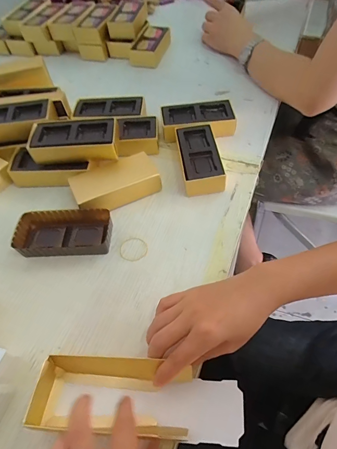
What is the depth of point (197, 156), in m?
0.43
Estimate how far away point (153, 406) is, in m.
0.26
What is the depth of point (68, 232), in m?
0.38
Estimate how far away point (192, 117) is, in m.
0.47
